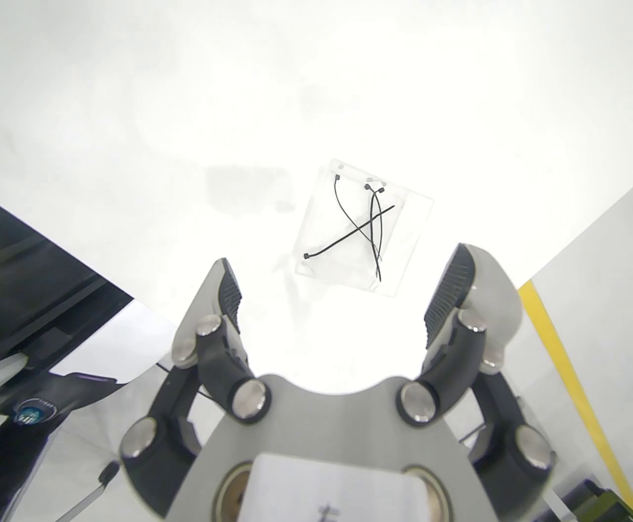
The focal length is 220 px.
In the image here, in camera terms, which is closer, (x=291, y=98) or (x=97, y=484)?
(x=291, y=98)

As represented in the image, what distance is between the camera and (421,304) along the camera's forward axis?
0.849 ft

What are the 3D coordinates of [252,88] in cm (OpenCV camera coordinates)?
(-6.6, -12.5, 17.7)

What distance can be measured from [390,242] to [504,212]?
14.0 centimetres

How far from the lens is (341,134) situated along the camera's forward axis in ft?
0.650

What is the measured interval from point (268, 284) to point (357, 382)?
0.166 meters

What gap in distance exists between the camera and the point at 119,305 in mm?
488

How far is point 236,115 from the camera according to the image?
0.180m

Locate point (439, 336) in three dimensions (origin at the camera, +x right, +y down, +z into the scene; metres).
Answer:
(0.038, 0.034, 0.081)

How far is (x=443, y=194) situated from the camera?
231mm

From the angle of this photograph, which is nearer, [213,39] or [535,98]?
[213,39]

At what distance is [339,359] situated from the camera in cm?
25.4

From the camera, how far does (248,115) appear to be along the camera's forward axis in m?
0.181

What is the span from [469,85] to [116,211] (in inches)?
13.00

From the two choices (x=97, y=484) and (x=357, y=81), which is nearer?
(x=357, y=81)

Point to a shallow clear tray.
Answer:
[317,223]

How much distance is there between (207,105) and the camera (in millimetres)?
174

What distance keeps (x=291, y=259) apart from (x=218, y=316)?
0.132 meters
